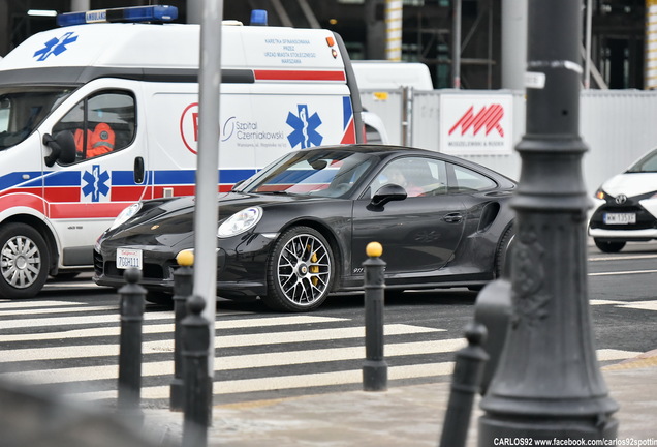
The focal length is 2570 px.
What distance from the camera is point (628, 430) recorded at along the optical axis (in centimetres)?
1152

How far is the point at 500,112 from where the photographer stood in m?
47.0

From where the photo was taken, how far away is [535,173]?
9742 millimetres

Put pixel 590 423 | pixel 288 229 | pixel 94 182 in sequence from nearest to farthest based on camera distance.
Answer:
pixel 590 423, pixel 288 229, pixel 94 182

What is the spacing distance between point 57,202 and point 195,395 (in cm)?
1545

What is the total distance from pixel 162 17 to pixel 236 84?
106 cm

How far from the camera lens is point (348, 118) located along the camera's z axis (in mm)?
29297

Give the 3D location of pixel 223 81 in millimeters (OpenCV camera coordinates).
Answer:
(-1114, -1509, 27328)

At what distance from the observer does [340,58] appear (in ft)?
96.8

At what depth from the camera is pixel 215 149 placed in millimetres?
12516

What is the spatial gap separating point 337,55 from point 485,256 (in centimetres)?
641

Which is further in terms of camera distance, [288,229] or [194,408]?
[288,229]

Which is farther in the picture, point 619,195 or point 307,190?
point 619,195

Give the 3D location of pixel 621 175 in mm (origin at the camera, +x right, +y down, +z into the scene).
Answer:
(4399, -721, 38625)

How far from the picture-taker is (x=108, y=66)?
25922 millimetres

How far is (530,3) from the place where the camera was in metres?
9.80

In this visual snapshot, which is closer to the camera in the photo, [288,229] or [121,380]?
[121,380]

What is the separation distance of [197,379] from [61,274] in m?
20.7

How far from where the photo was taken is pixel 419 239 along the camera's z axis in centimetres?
2300

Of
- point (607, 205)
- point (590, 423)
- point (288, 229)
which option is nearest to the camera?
point (590, 423)

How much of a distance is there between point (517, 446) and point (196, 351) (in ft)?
4.21

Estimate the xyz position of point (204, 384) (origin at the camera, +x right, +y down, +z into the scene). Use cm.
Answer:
(-47, 61, 976)

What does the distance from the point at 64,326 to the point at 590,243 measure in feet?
81.1
